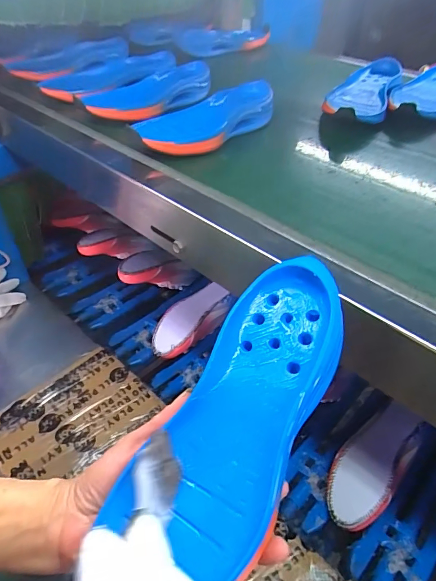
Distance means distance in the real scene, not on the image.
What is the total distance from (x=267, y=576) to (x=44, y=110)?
75.6 centimetres

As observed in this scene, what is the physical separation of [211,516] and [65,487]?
4.42 inches

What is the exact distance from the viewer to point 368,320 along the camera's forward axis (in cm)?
68.6

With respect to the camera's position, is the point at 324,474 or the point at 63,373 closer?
the point at 324,474

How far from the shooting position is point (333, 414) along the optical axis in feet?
2.25

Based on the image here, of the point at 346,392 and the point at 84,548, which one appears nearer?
the point at 84,548

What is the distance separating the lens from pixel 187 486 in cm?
26.4

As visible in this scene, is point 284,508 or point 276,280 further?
point 284,508

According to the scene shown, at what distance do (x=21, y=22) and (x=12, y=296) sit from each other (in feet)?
1.66

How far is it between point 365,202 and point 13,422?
62.5 cm

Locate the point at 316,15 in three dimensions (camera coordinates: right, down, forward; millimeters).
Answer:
(298, -833, 1216)

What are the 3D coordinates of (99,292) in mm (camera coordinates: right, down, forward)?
(-270, 5, 920)

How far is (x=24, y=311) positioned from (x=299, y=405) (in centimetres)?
76.9

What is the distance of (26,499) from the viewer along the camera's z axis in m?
0.28

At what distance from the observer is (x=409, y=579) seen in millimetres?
536

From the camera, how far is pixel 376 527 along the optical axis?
0.57 metres

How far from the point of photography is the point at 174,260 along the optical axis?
880mm

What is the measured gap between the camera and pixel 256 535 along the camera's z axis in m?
0.24

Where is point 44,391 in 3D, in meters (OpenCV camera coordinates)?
(-0.301, 0.175, 0.696)

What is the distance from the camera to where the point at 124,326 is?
34.29 inches

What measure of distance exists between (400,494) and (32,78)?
92.0 cm

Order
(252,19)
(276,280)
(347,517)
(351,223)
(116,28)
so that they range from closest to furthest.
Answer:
(276,280) < (351,223) < (347,517) < (116,28) < (252,19)

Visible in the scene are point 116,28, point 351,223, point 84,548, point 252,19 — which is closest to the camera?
point 84,548
